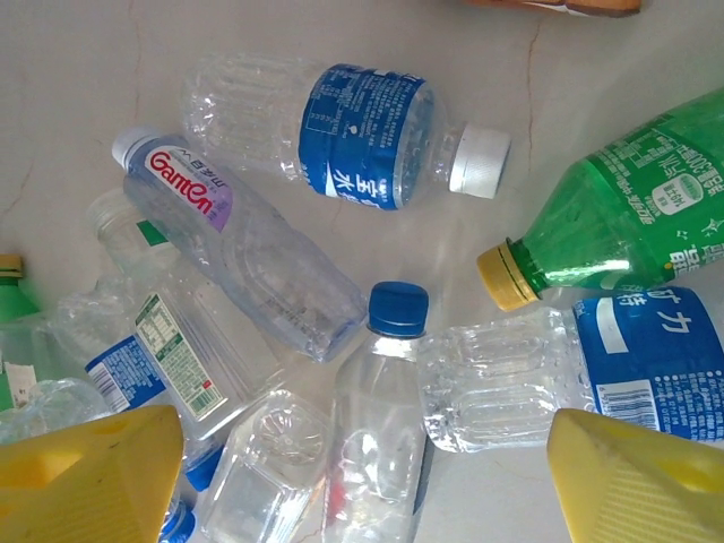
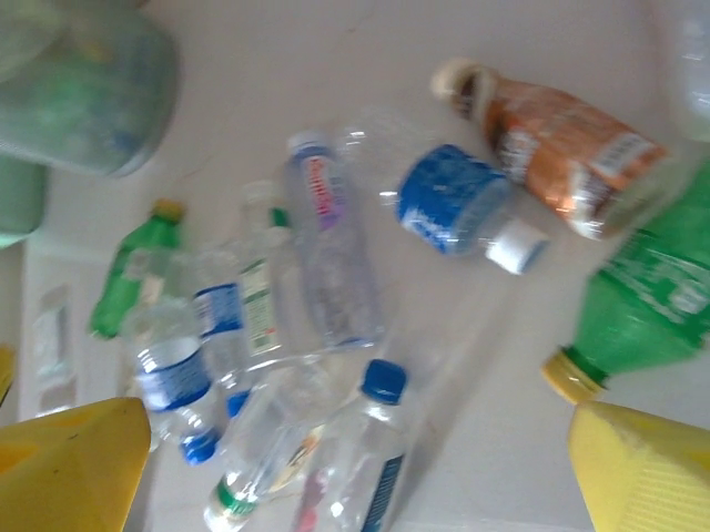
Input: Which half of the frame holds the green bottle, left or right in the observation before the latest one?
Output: right
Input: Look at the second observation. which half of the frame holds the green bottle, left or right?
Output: left
